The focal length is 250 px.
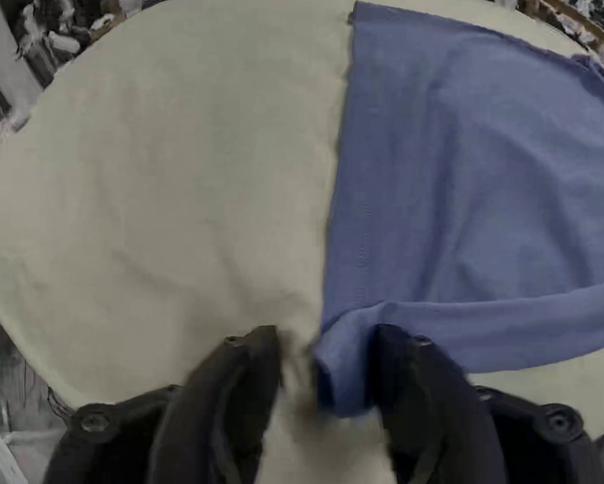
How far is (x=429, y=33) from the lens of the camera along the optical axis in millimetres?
208

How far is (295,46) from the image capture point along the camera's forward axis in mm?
208

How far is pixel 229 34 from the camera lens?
0.238 m

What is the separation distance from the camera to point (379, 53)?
19.5 centimetres

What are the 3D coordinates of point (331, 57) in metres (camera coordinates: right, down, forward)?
(0.026, -0.181, 0.201)

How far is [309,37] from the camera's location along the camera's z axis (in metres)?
0.217

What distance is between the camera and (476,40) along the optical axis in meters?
0.203

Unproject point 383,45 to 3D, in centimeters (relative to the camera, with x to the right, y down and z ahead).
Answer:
(8.4, -20.8, 20.0)

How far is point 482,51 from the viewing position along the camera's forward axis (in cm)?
19.7

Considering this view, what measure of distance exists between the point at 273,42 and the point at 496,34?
0.331 m

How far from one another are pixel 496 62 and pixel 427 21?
10.9 centimetres

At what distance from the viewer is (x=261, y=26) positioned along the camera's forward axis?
0.240 m

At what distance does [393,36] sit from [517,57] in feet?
0.657

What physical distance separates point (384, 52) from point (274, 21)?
167 mm

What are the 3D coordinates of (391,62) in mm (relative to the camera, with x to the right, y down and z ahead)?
(85, -173, 190)

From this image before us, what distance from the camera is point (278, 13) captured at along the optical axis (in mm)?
257

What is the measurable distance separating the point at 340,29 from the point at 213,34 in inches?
6.68
